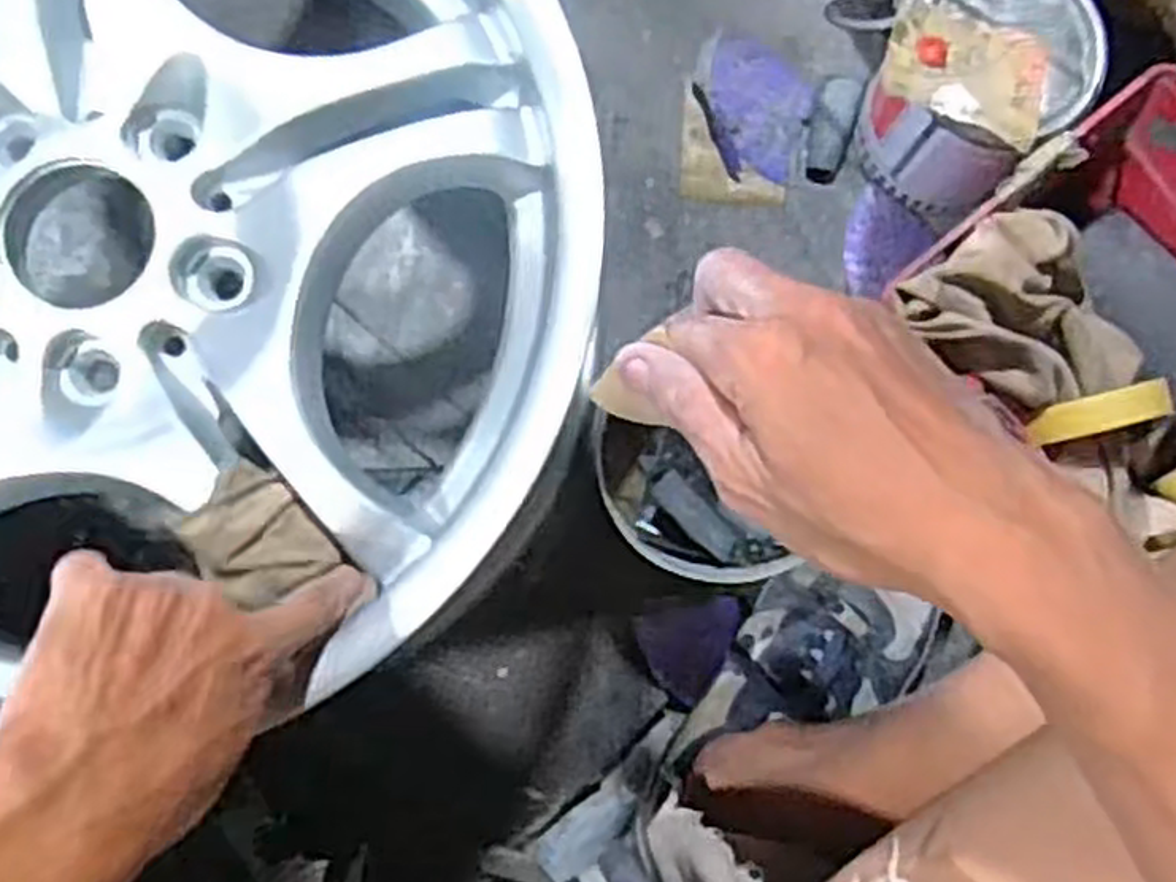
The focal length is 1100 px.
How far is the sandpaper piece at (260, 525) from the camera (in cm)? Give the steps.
Opposite edges: (224, 470), (316, 579)
Real size: about 5.9 cm
Size in the image = sqrt((316 - 224)^2 + (579 - 470)^2) = 143 px
Depth = focal length * real size / size in the image = 1100 * 5.9 / 143 = 45.4 cm
